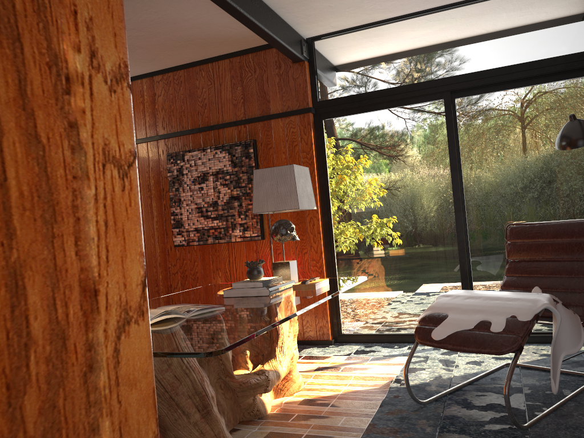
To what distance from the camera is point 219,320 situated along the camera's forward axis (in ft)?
6.60

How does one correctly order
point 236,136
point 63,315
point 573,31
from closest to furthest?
point 63,315
point 573,31
point 236,136

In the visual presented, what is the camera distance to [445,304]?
8.81 feet

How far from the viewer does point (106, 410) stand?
378 mm

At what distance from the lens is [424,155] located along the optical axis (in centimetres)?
394

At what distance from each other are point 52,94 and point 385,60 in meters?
3.98

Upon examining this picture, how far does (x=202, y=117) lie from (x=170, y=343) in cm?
325

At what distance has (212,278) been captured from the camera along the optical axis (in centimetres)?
458

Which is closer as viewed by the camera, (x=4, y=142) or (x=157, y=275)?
(x=4, y=142)

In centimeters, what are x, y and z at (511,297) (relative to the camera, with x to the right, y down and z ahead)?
(108, 39, 250)

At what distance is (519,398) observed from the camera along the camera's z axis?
8.58ft

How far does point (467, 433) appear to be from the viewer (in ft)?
7.39

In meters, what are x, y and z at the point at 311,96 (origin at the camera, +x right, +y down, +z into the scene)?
(0.17, -1.03, 4.27)

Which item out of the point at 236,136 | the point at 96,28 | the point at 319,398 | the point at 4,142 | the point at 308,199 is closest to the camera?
the point at 4,142

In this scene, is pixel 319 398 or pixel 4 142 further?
pixel 319 398

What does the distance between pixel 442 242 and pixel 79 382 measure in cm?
378

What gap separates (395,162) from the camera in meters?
4.03

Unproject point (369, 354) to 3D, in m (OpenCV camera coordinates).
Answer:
(0.57, 1.01, 3.76)

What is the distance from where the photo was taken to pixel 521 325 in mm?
2283

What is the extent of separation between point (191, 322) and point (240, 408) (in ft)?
2.49

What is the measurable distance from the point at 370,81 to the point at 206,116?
150 centimetres

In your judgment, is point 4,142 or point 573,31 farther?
point 573,31

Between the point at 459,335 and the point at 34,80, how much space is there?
2399 millimetres
